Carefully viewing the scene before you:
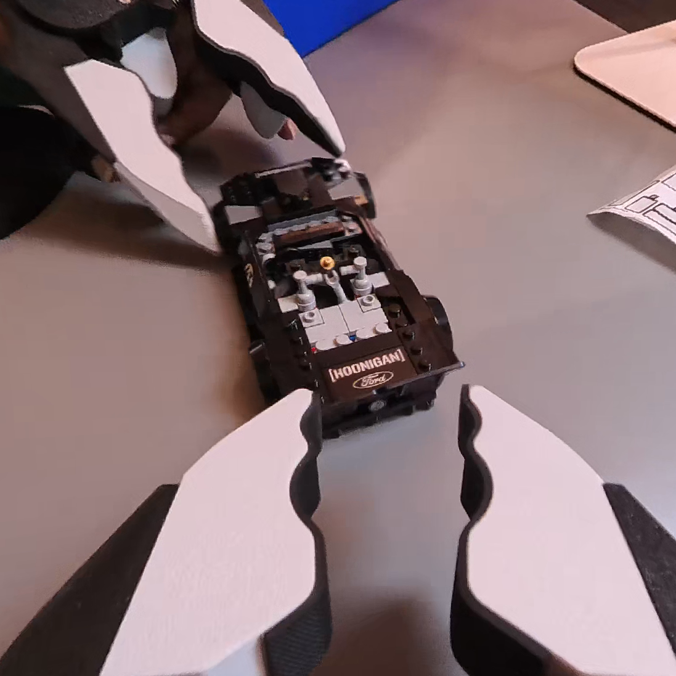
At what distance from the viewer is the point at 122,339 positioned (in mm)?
243

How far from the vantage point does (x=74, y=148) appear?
35.0cm

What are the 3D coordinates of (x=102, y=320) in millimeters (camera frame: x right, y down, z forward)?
(-109, -4, 254)

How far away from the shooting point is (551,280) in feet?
0.79

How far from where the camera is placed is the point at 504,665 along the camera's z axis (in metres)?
0.06

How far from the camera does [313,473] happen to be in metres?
0.10

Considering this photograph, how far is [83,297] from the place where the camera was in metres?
0.27

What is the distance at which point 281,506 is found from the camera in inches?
3.36

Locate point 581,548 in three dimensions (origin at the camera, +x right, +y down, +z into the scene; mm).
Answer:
(39, 34, 71)

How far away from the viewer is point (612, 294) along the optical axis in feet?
0.75

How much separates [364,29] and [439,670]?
0.48 m

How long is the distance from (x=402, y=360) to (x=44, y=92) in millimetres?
192

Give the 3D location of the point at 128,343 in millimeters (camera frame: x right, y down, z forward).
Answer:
(-94, 6, 241)

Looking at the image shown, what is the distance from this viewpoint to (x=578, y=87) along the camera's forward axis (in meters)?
0.37
